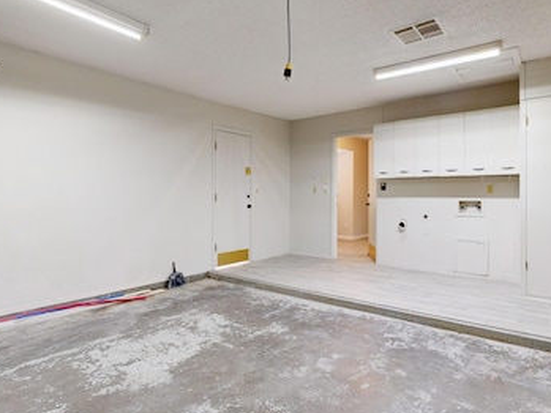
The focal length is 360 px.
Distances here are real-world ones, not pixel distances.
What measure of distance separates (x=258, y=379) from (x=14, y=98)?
3632mm

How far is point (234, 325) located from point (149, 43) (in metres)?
2.93

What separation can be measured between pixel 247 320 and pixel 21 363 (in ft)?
6.33

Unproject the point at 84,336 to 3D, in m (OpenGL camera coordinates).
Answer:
(-1.75, -1.19, -3.07)

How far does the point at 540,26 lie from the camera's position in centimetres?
346

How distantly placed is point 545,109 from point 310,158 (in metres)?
3.66

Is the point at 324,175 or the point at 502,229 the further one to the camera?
the point at 324,175

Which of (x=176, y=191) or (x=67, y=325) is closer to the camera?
(x=67, y=325)

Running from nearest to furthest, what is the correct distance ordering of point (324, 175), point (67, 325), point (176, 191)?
point (67, 325)
point (176, 191)
point (324, 175)

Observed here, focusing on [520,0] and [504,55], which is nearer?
[520,0]

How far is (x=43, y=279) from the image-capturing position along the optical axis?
3.70 meters

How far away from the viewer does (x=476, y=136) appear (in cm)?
513

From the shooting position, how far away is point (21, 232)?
11.7 ft

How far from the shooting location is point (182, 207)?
16.9 ft

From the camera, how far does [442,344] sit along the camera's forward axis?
9.95ft

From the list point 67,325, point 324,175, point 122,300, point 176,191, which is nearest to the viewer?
point 67,325

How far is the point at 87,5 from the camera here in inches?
112

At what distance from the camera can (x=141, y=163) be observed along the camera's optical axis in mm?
4655

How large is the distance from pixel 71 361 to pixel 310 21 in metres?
3.43

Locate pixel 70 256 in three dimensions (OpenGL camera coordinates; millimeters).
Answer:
(-2372, -583, -3926)

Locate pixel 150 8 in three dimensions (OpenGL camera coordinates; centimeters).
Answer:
(-104, 161, -296)

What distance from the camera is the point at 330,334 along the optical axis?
321cm

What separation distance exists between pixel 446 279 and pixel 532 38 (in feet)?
9.72
